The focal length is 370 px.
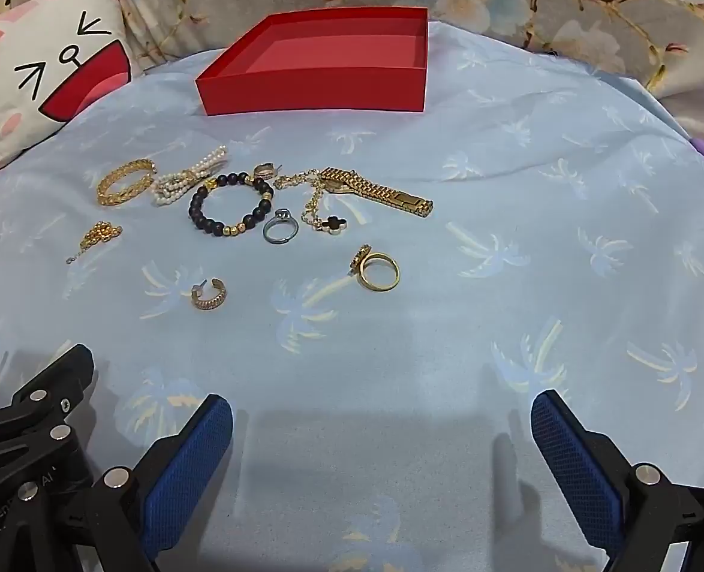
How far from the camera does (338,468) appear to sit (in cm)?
11.7

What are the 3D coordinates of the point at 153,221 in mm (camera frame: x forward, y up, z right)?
(226, 44, -137)

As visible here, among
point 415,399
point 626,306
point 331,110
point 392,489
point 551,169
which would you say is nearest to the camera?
point 392,489

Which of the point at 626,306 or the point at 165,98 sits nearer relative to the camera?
the point at 626,306

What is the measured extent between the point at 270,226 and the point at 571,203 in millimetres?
204

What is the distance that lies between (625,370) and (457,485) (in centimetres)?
9.8

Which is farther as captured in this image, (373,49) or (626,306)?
(373,49)

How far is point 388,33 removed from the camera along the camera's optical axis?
46.0cm

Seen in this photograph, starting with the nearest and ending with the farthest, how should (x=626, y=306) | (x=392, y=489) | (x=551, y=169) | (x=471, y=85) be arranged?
(x=392, y=489) → (x=626, y=306) → (x=551, y=169) → (x=471, y=85)

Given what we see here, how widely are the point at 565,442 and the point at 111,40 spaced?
77.8cm

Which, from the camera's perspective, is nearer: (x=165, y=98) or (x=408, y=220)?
(x=408, y=220)

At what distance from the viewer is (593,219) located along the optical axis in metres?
0.215

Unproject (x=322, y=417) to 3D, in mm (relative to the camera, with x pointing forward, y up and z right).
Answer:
(132, -49, -11)

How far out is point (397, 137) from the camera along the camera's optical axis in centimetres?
29.5

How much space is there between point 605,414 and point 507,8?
0.558 meters

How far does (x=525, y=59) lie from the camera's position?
1.293ft

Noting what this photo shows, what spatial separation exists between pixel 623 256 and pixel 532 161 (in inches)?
4.56

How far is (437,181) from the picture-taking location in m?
0.244

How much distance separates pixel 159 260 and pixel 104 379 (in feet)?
0.263

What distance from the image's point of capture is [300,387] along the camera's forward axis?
14.1 centimetres

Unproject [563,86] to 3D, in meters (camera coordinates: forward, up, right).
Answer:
(0.353, 0.250, 0.254)

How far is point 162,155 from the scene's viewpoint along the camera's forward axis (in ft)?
0.989

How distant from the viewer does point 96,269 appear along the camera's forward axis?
7.71 inches
